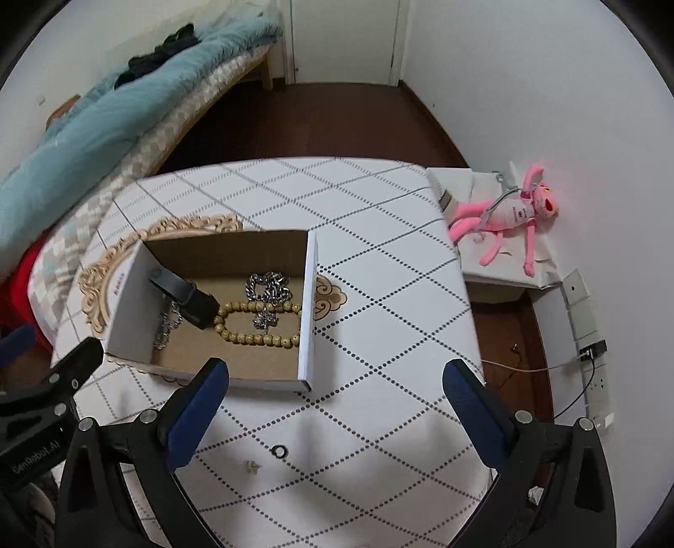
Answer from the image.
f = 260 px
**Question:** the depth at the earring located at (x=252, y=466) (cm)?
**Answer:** 17.4 cm from the camera.

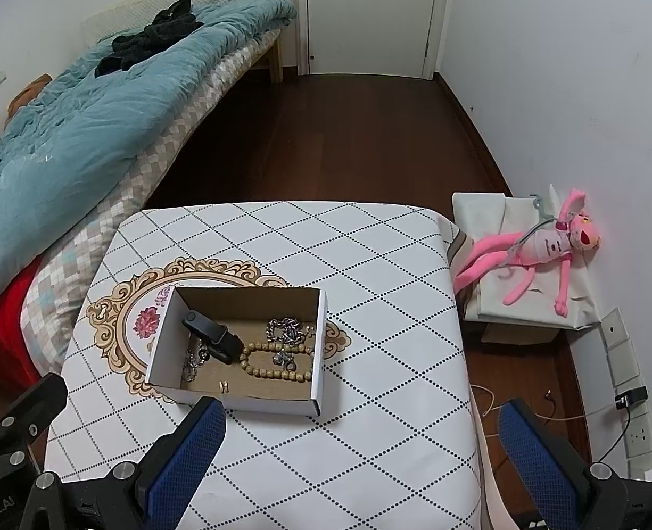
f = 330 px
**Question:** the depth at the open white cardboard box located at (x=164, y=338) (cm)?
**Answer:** 32.0 cm from the camera.

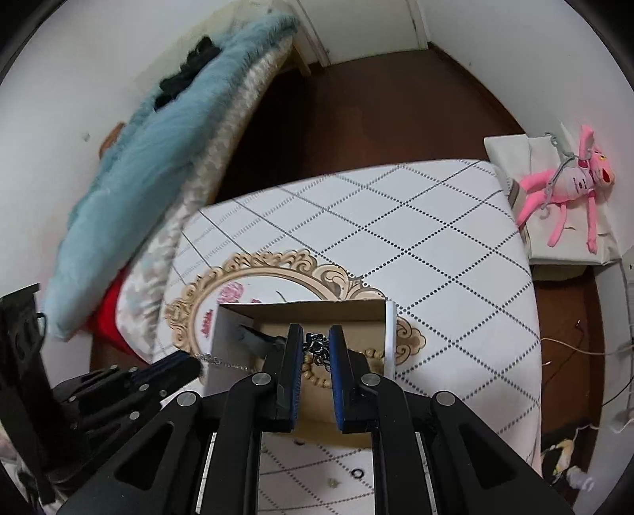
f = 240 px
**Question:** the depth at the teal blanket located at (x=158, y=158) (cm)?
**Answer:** 43.0 cm from the camera.

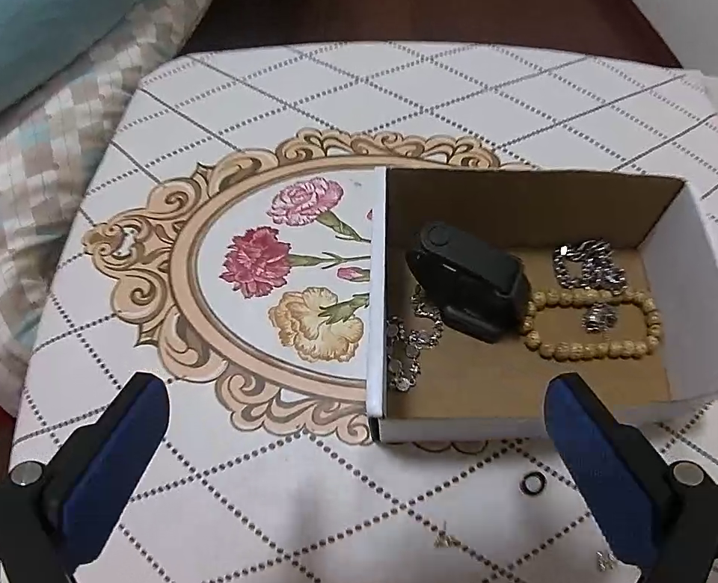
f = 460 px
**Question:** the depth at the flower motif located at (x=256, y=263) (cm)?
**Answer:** 27.2 cm from the camera.

